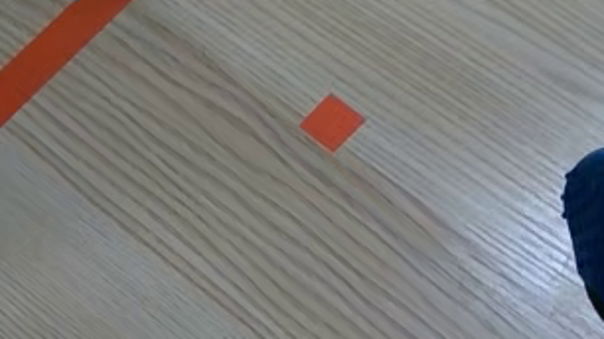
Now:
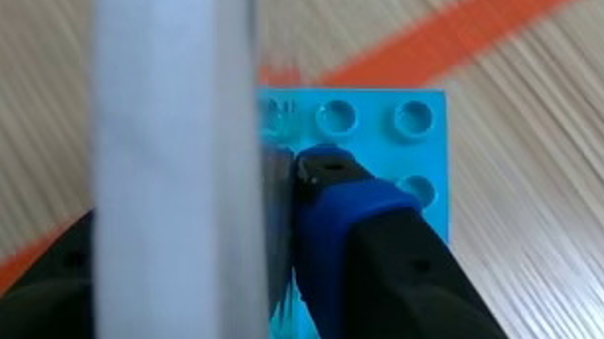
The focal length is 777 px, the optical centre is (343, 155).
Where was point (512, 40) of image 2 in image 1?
out of view
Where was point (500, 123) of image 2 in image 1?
out of view
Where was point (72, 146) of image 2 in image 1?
out of view
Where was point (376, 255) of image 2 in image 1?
on the gripper
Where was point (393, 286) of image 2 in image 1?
on the gripper
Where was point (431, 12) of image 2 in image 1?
out of view
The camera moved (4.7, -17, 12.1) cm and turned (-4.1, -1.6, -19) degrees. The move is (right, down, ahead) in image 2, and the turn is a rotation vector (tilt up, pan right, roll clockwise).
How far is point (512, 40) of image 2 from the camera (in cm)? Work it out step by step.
Match in image 1: out of view, so can't triangulate
Estimated depth ≈ 26.0 cm
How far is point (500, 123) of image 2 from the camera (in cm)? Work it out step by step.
Match in image 1: out of view, so can't triangulate
Estimated depth ≈ 25.1 cm
